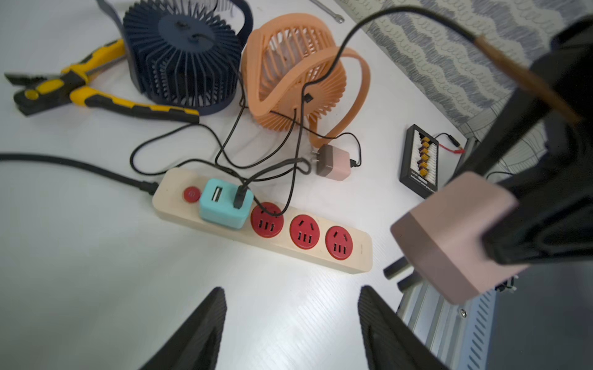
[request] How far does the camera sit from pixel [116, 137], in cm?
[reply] 23.2 cm
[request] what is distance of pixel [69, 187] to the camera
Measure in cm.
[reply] 19.9 cm
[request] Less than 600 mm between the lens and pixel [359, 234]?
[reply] Yes
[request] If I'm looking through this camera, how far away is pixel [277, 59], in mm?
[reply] 237 mm
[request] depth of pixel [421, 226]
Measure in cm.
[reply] 9.1 cm
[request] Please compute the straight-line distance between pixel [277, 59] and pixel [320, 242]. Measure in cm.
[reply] 20.2 cm
